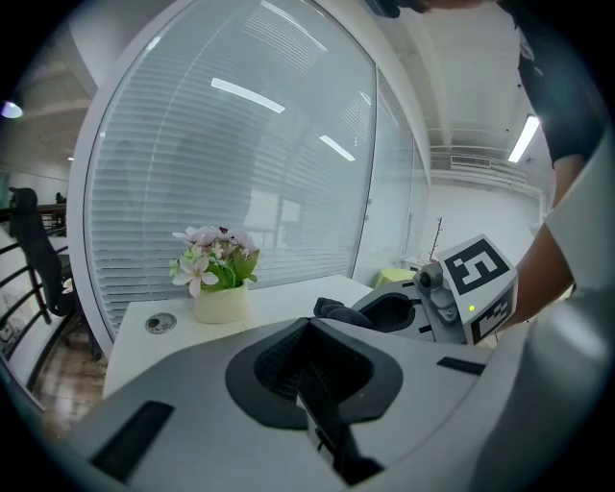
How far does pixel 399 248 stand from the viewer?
1469mm

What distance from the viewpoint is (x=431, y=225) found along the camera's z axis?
2493mm

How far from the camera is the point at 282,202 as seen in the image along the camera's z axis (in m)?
0.461

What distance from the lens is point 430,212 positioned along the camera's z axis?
8.180 ft

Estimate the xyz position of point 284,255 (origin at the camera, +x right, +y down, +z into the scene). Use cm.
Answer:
(-7.7, 2.8, 51.4)

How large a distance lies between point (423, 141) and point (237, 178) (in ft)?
8.849

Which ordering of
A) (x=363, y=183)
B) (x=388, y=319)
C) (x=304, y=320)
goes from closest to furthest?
(x=304, y=320) < (x=388, y=319) < (x=363, y=183)

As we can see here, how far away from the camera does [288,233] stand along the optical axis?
0.503 metres

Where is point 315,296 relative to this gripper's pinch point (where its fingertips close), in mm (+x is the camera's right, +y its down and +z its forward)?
(22, 108, 353)

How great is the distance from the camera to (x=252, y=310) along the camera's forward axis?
329 mm

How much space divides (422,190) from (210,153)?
276.4cm

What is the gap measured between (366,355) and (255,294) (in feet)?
1.342

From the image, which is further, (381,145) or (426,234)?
(426,234)

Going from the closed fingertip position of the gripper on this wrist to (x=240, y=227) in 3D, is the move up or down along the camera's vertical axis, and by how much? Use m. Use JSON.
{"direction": "up", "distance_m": 0.111}

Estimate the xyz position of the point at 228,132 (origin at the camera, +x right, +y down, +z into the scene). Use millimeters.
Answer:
(-206, -305, 297)

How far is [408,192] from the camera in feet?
4.458

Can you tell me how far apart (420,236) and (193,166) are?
335.7 centimetres

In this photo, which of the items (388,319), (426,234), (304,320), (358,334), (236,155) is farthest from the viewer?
(426,234)

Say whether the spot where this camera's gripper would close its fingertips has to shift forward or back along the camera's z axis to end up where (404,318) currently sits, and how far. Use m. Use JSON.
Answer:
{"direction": "forward", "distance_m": 0.046}

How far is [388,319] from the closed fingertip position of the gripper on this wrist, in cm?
12.6

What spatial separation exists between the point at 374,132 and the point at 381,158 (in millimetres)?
174

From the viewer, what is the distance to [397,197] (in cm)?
111.3

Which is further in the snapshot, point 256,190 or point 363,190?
point 363,190

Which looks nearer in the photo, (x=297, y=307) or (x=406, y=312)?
(x=406, y=312)

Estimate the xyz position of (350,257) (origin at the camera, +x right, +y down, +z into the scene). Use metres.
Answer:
(0.248, 0.055, 0.805)

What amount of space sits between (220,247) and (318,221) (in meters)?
0.398

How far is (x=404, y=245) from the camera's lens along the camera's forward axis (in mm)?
1597
